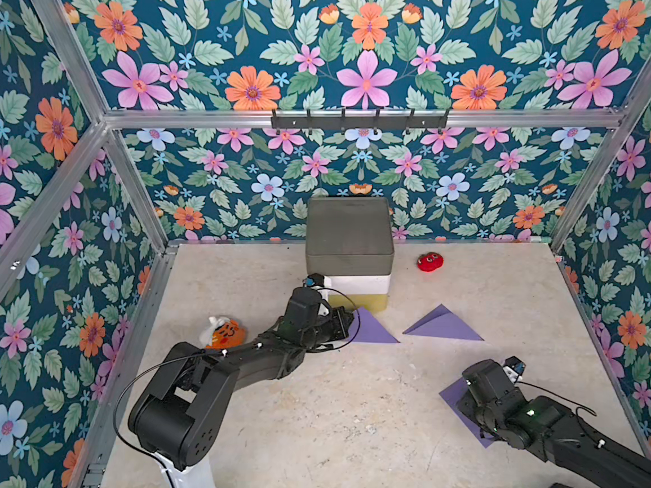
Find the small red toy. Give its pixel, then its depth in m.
(432, 261), 1.141 m
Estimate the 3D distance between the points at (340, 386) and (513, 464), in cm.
39.0
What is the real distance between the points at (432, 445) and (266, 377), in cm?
41.8
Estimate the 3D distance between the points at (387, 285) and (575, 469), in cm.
54.4
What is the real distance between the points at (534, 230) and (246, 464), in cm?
101.9
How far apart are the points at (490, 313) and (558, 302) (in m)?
0.200
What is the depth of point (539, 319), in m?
1.067
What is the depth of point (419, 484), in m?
0.817
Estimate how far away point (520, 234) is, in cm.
125.5
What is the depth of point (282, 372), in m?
0.698
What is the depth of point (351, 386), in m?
0.954
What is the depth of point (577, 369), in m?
0.968
